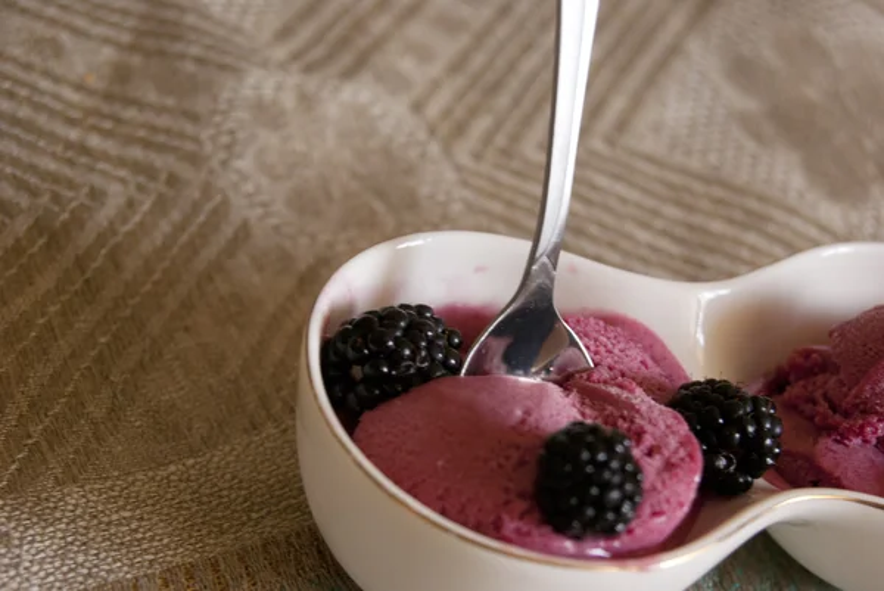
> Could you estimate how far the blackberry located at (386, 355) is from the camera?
~263 millimeters
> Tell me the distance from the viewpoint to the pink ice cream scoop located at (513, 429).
~253 millimeters
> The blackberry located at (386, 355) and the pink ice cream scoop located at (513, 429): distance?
~27 millimeters
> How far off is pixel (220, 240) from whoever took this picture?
~343 millimeters
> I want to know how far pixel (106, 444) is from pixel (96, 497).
~14 millimeters
